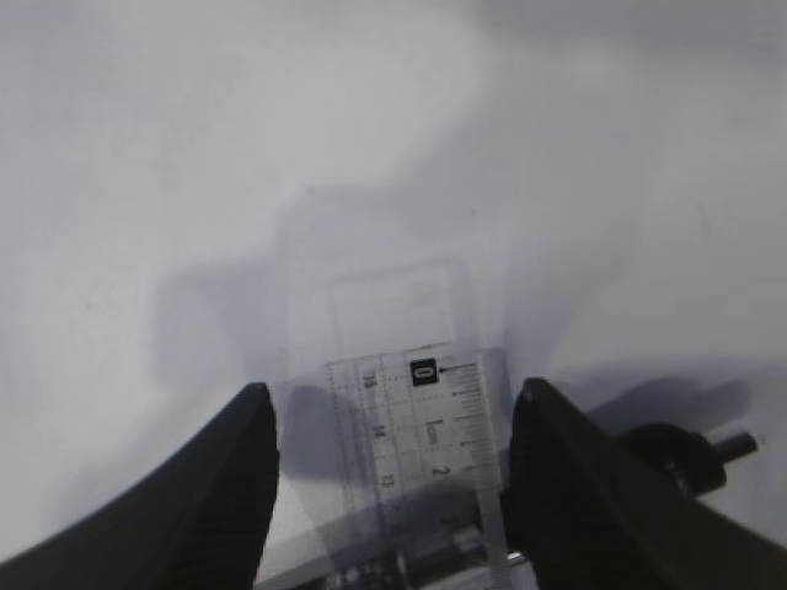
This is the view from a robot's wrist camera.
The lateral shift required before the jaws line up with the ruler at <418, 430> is 0.6 centimetres to the right.
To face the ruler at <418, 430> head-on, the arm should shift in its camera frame down.
